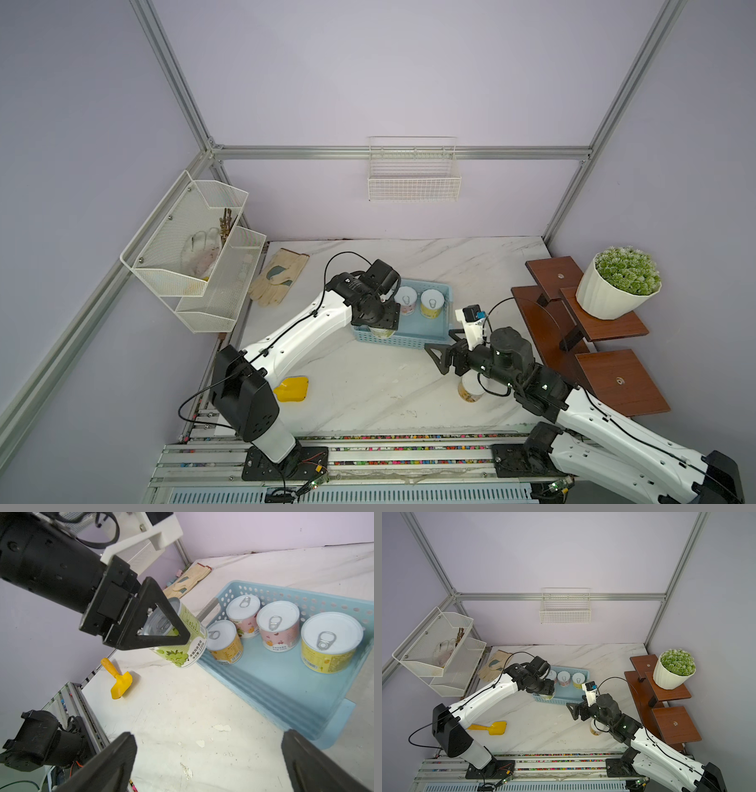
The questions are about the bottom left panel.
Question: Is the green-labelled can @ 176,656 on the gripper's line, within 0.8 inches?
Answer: no

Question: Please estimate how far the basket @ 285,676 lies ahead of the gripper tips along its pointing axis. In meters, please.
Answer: 0.181 meters

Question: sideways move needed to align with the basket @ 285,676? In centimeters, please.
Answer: right: 14.4 centimeters

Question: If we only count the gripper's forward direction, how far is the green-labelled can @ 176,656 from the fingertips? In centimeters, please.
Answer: 12.2 centimeters

